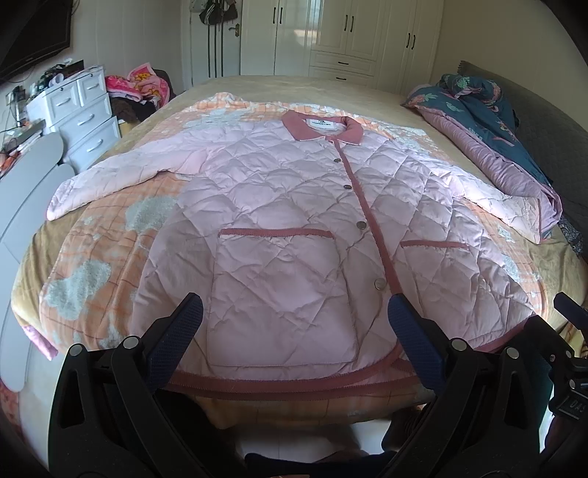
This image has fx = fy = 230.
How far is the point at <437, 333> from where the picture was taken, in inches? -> approximately 2.7 inches
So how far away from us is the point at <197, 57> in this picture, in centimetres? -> approximately 225.9 centimetres
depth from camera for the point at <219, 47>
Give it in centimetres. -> approximately 217.4 centimetres
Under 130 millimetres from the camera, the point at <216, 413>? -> no
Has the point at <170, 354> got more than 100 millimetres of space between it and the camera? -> no
